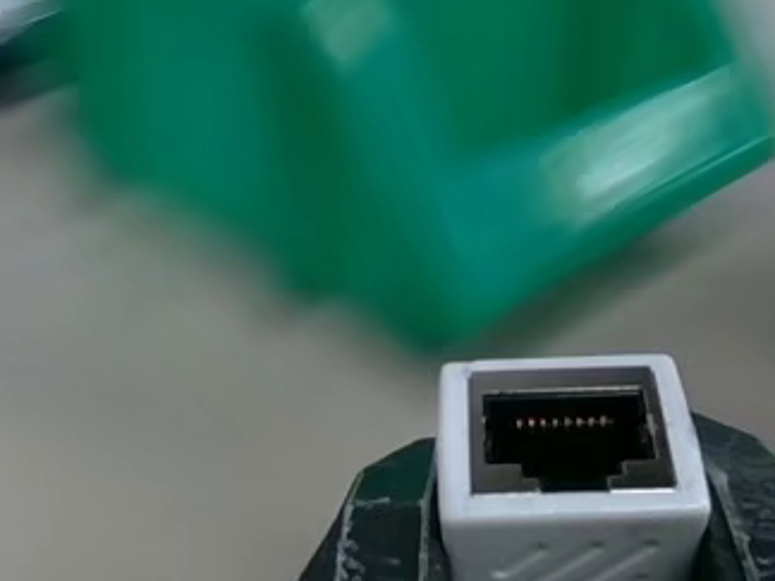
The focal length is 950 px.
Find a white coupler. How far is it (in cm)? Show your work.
Location: (565, 536)
Endpoints: (446, 548), (702, 539)
Size in the image = sqrt((702 - 446)**2 + (548 - 539)**2) = 256 px
Real size ~ 2.0 cm
Depth = focal length * real size / size in the image = 950 * 2.0 / 256 = 7.4 cm
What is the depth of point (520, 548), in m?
0.075
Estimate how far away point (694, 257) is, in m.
0.224
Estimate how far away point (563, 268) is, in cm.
19.0
